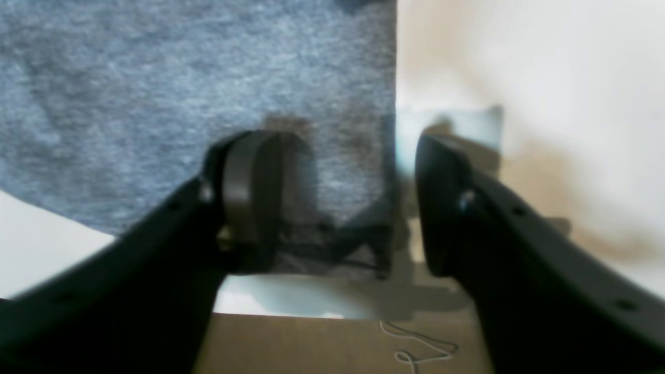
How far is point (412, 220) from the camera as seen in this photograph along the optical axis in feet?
0.40

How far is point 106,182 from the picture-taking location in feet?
0.46

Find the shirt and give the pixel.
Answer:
[142, 90]

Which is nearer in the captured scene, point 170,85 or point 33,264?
point 170,85

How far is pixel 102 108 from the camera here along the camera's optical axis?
0.13m

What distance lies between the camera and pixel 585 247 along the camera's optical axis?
113mm

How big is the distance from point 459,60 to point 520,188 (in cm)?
4.8

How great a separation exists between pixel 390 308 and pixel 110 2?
156 millimetres

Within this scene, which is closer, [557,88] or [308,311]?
[557,88]

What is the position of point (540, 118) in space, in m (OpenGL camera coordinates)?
(0.064, 0.021, -0.098)

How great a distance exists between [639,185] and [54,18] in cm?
20.8

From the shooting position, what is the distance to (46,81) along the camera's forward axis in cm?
12.8

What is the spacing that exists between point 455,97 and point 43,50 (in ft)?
0.49

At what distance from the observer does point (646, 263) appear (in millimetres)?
110

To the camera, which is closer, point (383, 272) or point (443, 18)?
point (443, 18)

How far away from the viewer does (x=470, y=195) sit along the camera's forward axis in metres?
0.08

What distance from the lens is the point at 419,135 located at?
0.10m

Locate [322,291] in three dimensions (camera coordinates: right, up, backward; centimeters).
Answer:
(-0.4, -4.6, -14.4)
